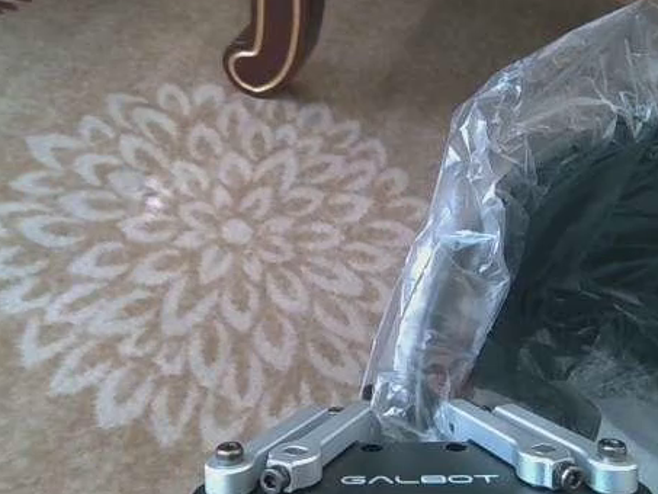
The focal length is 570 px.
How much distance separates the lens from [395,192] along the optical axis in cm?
66.7

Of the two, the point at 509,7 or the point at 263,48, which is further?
the point at 509,7

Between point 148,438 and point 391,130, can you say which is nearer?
point 148,438

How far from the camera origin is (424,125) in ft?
2.426

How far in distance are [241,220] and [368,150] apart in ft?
0.615

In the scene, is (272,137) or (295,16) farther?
(272,137)

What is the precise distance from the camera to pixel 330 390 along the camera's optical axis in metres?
0.523

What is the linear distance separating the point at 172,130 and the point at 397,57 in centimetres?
33.8

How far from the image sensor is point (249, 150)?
0.655 meters

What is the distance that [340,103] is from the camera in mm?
728

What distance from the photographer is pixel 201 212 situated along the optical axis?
597 mm

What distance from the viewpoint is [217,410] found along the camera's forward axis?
492mm

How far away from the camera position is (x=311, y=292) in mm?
573

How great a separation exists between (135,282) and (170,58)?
1.014 feet

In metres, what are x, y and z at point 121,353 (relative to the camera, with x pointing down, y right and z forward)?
(0.092, -0.177, 0.502)

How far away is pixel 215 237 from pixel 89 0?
376mm

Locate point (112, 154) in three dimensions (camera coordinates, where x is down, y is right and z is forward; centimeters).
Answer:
(-9.5, -22.4, 61.4)

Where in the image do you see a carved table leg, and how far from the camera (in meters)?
[279, 7], 0.598 meters
